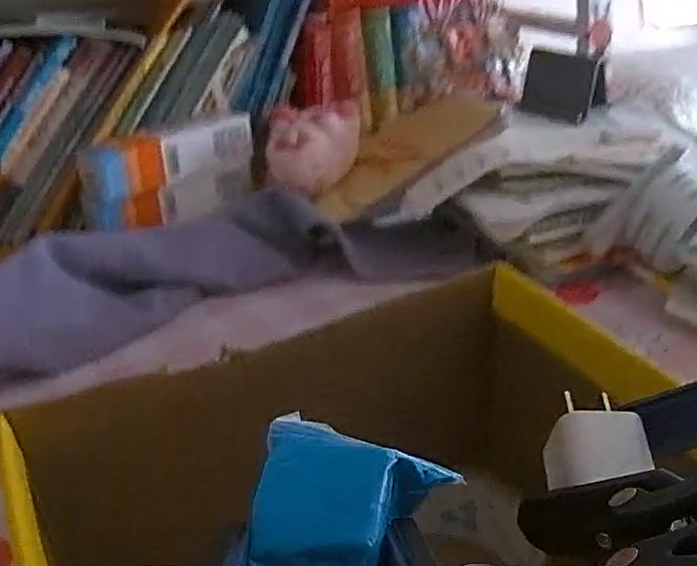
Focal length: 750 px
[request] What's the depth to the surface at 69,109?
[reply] 24.0 inches
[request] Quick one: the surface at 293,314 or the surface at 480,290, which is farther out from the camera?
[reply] The surface at 293,314
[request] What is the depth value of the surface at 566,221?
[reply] 22.4 inches
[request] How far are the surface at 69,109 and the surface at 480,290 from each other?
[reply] 16.8 inches
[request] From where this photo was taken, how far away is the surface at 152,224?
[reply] 24.6 inches
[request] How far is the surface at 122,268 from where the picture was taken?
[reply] 22.1 inches
